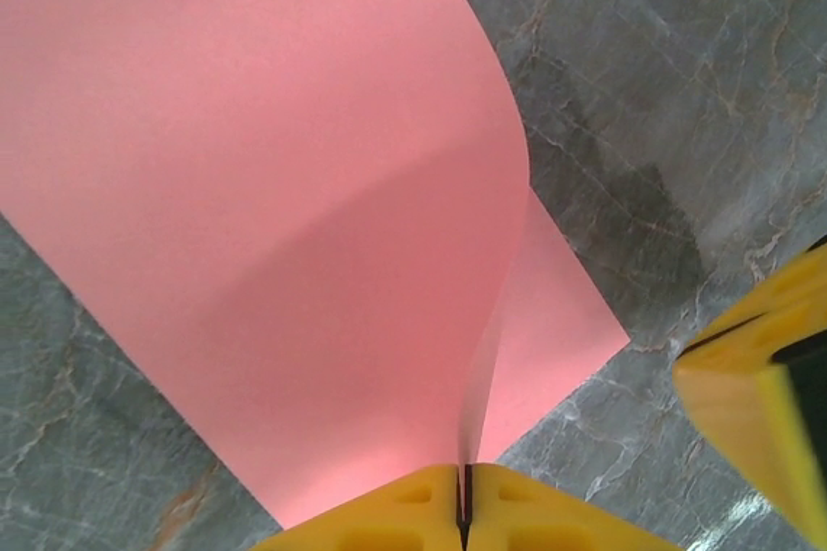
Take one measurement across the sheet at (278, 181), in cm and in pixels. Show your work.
Actual size ≈ 10.6 cm
Edges: (63, 282), (504, 76)
Apparent size = √((504 − 63)² + (282 − 76)²) = 487 px
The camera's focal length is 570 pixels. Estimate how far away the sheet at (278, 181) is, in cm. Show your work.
Depth = focal length × actual size / apparent size = 570 × 10.6 / 487 = 12.4 cm
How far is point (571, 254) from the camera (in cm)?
14.5
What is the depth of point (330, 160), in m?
0.127
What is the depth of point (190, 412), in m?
0.121
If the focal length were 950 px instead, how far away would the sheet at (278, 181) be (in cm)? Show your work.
Depth = focal length × actual size / apparent size = 950 × 10.6 / 487 = 20.7 cm
